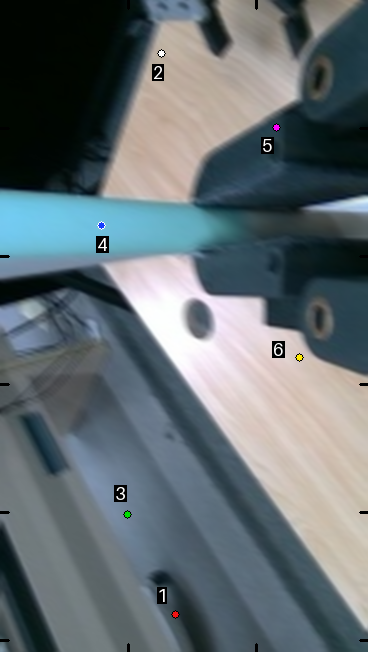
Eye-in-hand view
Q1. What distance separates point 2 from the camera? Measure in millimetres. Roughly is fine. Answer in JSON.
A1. {"result_mm": 574}

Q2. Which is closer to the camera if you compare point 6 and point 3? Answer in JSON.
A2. {"result": "point 6"}

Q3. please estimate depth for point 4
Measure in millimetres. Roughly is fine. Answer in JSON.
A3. {"result_mm": 85}

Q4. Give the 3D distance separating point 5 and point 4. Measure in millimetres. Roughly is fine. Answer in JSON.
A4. {"result_mm": 32}

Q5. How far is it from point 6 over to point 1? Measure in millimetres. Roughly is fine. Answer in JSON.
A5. {"result_mm": 1573}

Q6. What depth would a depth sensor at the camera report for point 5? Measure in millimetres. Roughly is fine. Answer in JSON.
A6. {"result_mm": 73}

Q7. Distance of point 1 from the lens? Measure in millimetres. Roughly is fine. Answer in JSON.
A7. {"result_mm": 1789}

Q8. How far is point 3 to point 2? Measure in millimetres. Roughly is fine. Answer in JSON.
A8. {"result_mm": 1769}

